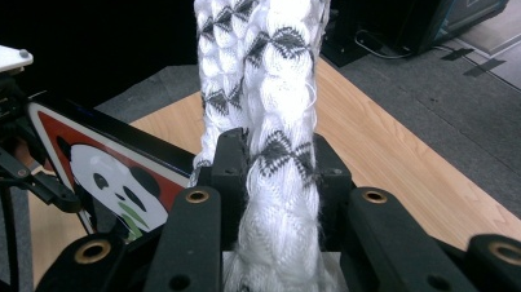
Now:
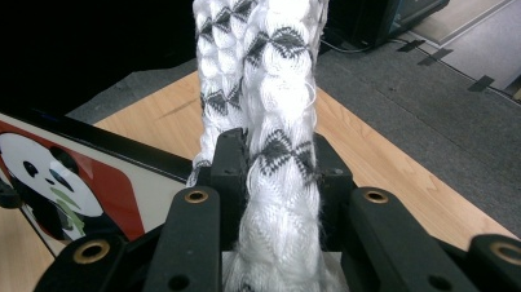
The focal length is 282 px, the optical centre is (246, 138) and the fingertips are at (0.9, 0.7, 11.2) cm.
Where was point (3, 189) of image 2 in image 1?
[65, 194]
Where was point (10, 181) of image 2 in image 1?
[73, 186]
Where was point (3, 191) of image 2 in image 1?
[65, 196]
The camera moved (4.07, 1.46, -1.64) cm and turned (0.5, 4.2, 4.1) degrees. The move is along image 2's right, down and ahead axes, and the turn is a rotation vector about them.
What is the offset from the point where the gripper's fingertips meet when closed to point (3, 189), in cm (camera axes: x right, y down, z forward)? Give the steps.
Match in image 1: (65, 194)
Lens distortion: small
With the camera's turn undone = (65, 194) rotated by (-0.5, -4.2, -4.1) degrees = (39, 214)
Shift in x = 39 - 3 = 36 px
Pixels from centre = 39 - 246 = -207 px
Depth = (focal length * move right - pixels from centre * move ahead) / shift = (282 * 4.07 - (-207) * (-1.64)) / 36 = (1147.74 - 339.48) / 36 = 808.26 / 36 = 22.5 cm
Right of the camera ~ -19.6 cm
Down from the camera ~ 4.1 cm
Offset = (right, down, depth) - fingertips = (-19.6, 4.1, 22.5) - (0.9, 0.7, 11.2) = (-20.5, 3.4, 11.3) cm
Between the fingers? no
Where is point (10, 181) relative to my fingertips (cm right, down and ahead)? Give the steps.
Match in image 1: (73, 186)
Lens distortion: small
With the camera's turn undone = (73, 186) rotated by (-0.5, -4.2, -4.1) degrees = (47, 205)
Shift in x = 47 - 10 = 37 px
Pixels from centre = 47 - 246 = -199 px
Depth = (focal length * move right - pixels from centre * move ahead) / shift = (282 * 4.07 - (-199) * (-1.64)) / 37 = (1147.74 - 326.36) / 37 = 821.38 / 37 = 22.2 cm
Right of the camera ~ -18.7 cm
Down from the camera ~ 3.5 cm
Offset = (right, down, depth) - fingertips = (-18.7, 3.5, 22.2) - (0.9, 0.7, 11.2) = (-19.6, 2.8, 11.0) cm
Between the fingers? no
